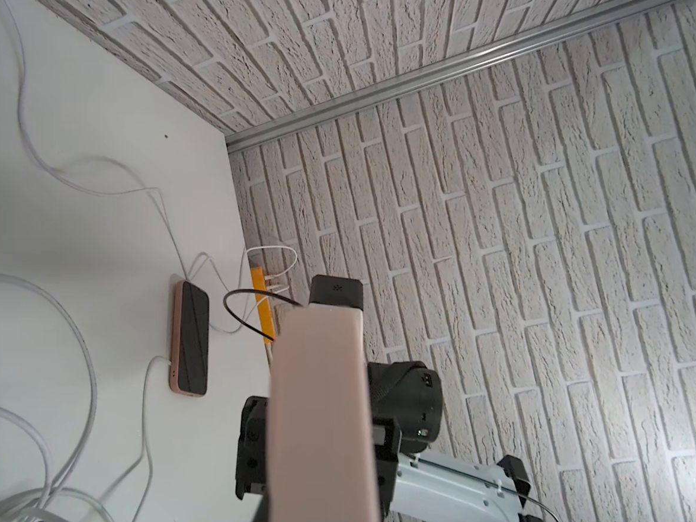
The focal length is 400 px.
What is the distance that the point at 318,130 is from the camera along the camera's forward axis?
855 millimetres

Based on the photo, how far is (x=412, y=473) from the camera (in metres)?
0.382

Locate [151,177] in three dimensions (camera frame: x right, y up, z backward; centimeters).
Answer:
(-28.1, 11.1, -54.6)

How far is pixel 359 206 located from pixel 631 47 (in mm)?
557

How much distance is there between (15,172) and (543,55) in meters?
0.857

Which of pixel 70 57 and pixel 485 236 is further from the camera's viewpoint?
pixel 485 236

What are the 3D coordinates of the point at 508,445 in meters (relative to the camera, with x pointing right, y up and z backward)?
(0.307, -0.334, -0.802)

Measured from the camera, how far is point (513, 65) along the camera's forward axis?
0.797 m

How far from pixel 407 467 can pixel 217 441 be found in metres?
0.318

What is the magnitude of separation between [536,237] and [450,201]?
171 mm

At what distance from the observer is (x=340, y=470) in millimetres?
59

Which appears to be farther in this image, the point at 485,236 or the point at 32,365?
the point at 485,236

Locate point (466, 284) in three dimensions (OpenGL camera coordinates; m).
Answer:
(0.230, -0.045, -0.812)

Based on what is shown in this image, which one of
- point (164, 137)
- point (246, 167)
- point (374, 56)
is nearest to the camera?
point (164, 137)

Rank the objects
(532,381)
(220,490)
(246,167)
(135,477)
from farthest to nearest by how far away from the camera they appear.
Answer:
(246,167), (532,381), (220,490), (135,477)

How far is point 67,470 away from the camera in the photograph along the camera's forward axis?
0.332m

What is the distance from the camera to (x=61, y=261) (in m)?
0.374

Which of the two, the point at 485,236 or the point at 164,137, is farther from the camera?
the point at 485,236

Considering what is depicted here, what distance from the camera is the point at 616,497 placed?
773 millimetres

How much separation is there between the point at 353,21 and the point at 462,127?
1.035ft

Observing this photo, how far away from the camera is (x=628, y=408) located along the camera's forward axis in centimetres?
76.8

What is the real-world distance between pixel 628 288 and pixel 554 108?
0.338 m

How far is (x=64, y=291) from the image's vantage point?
36.9 cm
